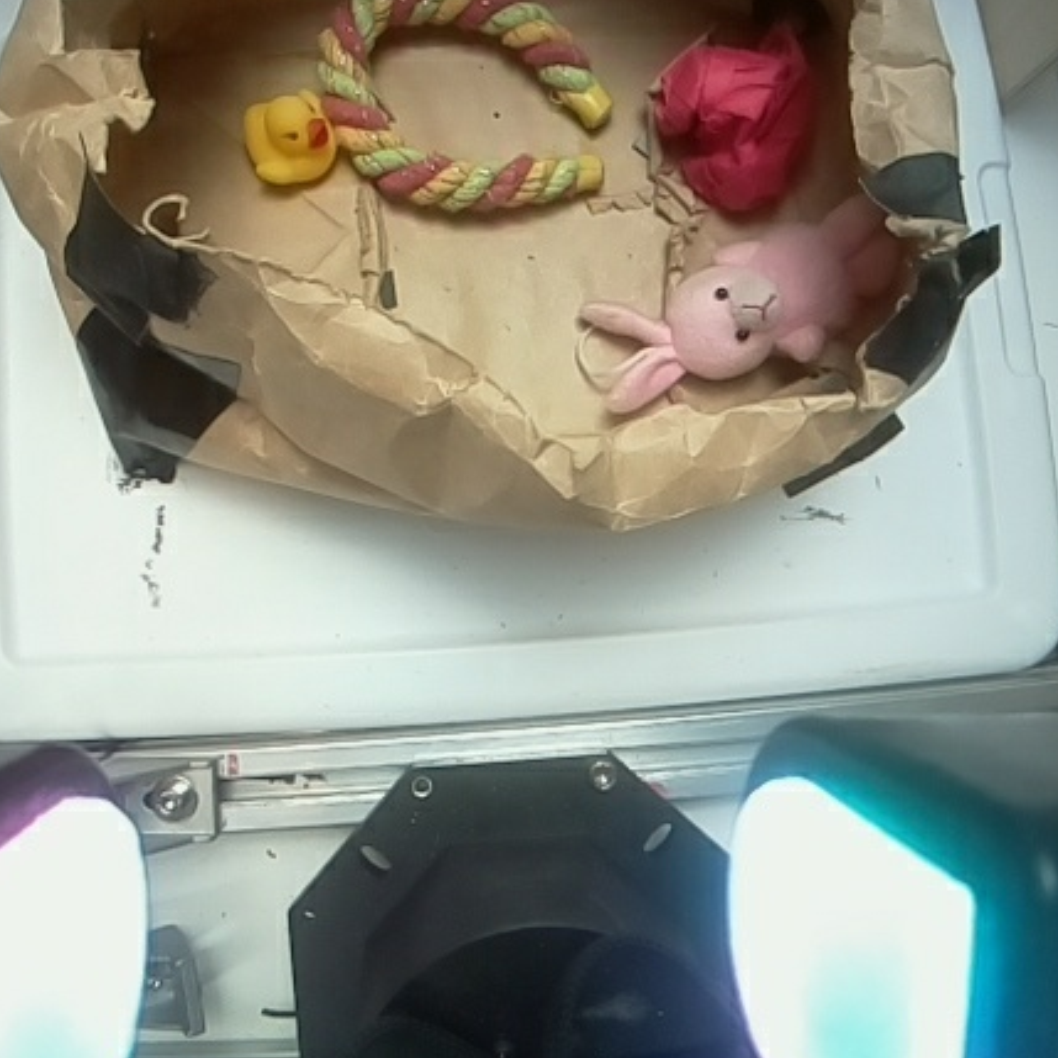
Operator: Looking at the duck at pixel (287, 139), how wide is it, in mm? Leave out the unit.
Robot: 32
